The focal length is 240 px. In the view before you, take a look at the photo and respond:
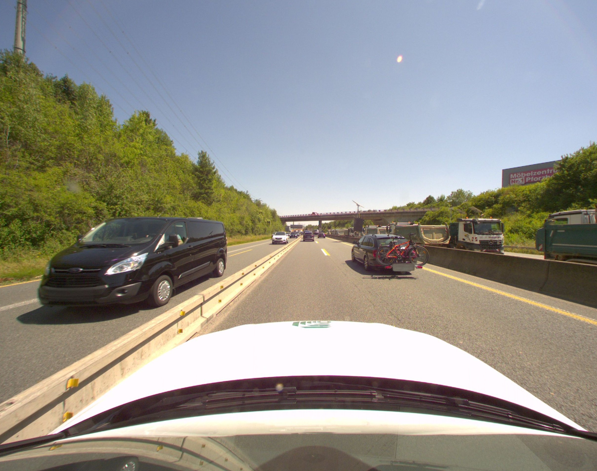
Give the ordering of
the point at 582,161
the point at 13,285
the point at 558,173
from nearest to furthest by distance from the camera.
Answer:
the point at 13,285 → the point at 582,161 → the point at 558,173

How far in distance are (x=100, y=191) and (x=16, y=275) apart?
9.38 m

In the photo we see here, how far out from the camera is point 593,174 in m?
28.2

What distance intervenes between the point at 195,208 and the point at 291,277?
23.8 m

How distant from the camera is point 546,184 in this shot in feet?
117

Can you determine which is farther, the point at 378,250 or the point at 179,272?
the point at 378,250

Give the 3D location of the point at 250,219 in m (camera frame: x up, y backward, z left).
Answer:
(3.82, -57.22, 11.49)

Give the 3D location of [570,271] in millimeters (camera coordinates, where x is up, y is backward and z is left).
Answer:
(-828, -5259, -6271)

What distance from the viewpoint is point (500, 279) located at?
703 centimetres

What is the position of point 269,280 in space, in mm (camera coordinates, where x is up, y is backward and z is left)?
(-1394, -7511, 906)

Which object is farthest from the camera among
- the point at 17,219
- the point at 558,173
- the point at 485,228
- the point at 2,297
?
the point at 558,173

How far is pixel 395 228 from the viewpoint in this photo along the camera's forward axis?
82.7ft

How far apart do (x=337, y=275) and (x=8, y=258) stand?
13191 mm

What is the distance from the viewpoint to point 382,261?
768cm

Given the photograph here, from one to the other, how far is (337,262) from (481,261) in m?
5.80

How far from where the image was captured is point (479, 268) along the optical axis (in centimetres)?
807

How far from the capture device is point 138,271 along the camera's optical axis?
5541 millimetres

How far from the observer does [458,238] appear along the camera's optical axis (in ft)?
61.9

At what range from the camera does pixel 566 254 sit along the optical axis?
8.77 m

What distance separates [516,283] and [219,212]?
37.7m

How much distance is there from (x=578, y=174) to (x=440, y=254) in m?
39.6

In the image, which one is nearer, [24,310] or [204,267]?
[24,310]

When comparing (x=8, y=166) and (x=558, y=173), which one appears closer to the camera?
(x=8, y=166)
